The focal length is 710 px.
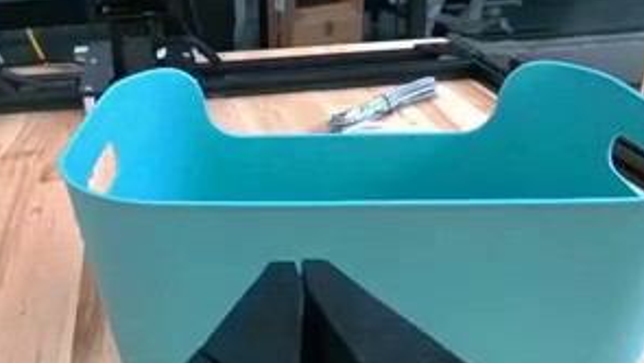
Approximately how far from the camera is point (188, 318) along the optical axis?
286mm

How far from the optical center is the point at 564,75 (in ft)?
1.333

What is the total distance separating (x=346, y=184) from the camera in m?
0.433

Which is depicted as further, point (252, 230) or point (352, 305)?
point (252, 230)

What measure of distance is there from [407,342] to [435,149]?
356 millimetres

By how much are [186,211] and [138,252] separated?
3.1 centimetres

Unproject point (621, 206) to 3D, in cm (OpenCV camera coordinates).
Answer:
(10.5, 0.9, 26.4)

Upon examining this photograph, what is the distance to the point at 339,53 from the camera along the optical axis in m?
0.854

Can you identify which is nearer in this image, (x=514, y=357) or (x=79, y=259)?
(x=514, y=357)

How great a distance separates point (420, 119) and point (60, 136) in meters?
0.338

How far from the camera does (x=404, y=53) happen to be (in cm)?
82.8

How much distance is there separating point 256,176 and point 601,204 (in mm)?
220

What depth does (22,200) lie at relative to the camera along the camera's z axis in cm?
51.5

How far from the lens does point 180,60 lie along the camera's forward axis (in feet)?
2.375

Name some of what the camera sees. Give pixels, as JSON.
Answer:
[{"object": "grey cable", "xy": [385, 103]}]

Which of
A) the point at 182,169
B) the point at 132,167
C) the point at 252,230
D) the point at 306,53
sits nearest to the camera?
the point at 252,230

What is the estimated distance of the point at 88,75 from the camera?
708 millimetres

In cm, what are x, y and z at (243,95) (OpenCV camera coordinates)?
(-8.4, -9.1, 73.9)
